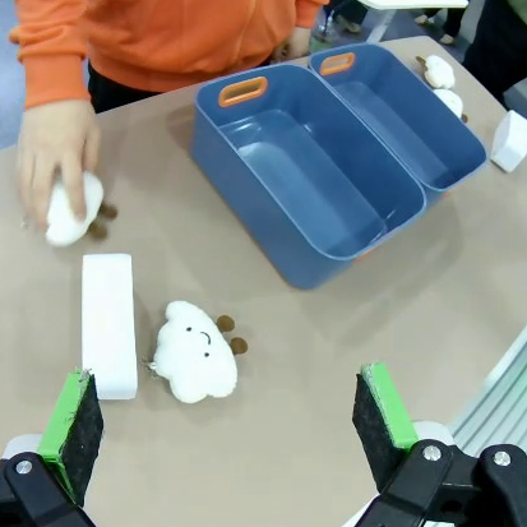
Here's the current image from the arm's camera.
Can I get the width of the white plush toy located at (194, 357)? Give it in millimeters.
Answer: 92 mm.
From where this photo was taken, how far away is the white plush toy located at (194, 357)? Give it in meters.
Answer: 0.436 m.
